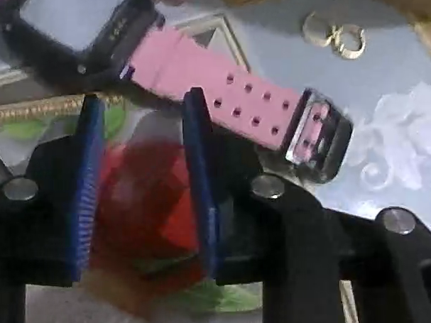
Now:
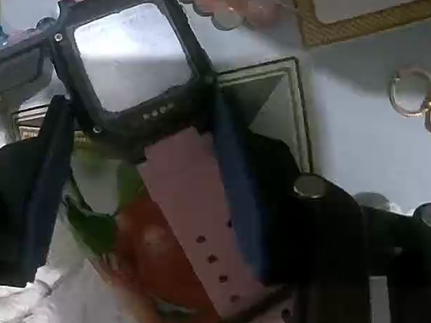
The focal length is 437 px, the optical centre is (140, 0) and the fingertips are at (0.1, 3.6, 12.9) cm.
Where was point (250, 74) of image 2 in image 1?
[190, 27]
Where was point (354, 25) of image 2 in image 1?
out of view
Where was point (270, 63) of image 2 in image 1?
[204, 19]
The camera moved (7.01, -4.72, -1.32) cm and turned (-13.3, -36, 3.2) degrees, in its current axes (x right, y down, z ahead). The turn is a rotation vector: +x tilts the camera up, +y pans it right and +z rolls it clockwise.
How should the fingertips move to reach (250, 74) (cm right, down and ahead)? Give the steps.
In image 1: (190, 27)
Lens distortion: small
Without the rotation = (190, 27) rotated by (13.3, 36, -3.2) degrees = (545, -102)
Parallax in x = 545 - 250 = 295 px
Pixels from centre = 545 - 140 = 405 px
Depth = (focal length × move right - pixels from centre × move ahead) / parallax = (437 × 7.01 - 405 × (-1.32)) / 295 = (3063.37 - (-534.6)) / 295 = 3597.97 / 295 = 12.2 cm
Right of the camera = (x - centre x) × depth / focal length = (250 - 140) × 12.2 / 437 = 3.1 cm
Down from the camera = (y - centre y) × depth / focal length = (74 - 0) × 12.2 / 437 = 2.1 cm
Offset = (right, down, depth) - fingertips = (3.1, 2.1, 12.2) - (0.1, 3.6, 12.9) = (3.0, -1.5, -0.7) cm
Is that point where the fingertips would close? maybe
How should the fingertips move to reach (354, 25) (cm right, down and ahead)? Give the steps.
In image 1: out of view, so can't triangulate
Estimated depth ≈ 11.2 cm
Right of the camera ≈ 6.0 cm
Down from the camera ≈ 0.7 cm
Offset = (right, down, depth) - fingertips = (6.0, 0.7, 11.2) - (0.1, 3.6, 12.9) = (5.9, -2.9, -1.7) cm
Is that point where the fingertips would close? no
